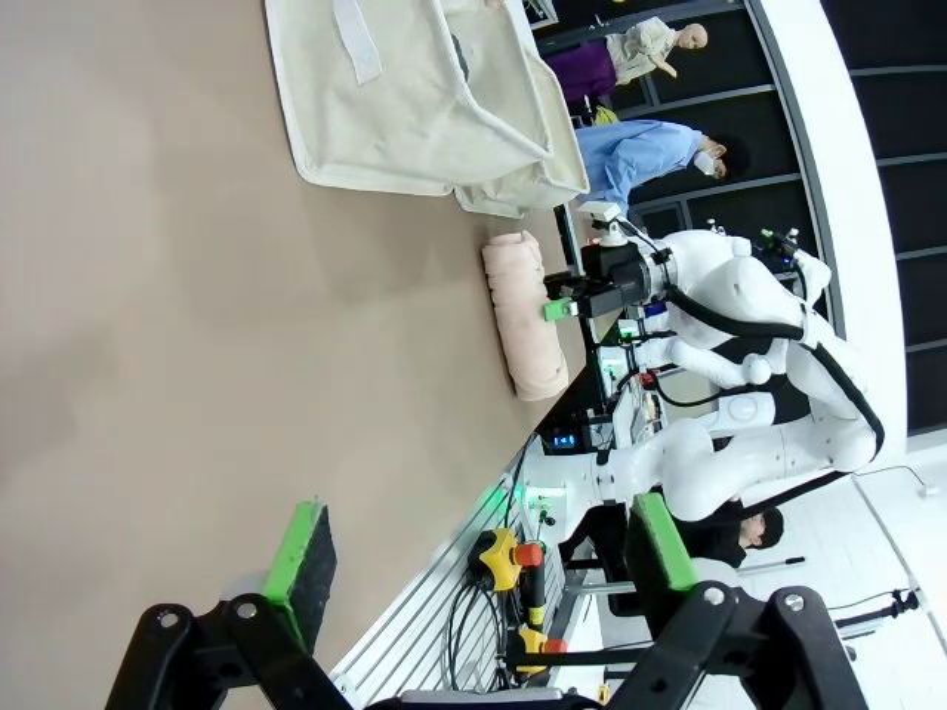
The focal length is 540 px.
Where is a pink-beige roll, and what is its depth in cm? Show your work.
Location: (526, 335)
Endpoints: (505, 233), (544, 399)
Apparent span = sqrt((544 - 505)^2 + (399 - 233)^2) = 171 px
Physical span: about 21.5 cm
Distance from the camera = focal length * physical span / apparent span = 540 * 21.5 / 171 = 67.9 cm
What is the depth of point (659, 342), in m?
2.222
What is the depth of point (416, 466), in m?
0.450
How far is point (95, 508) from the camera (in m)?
0.189
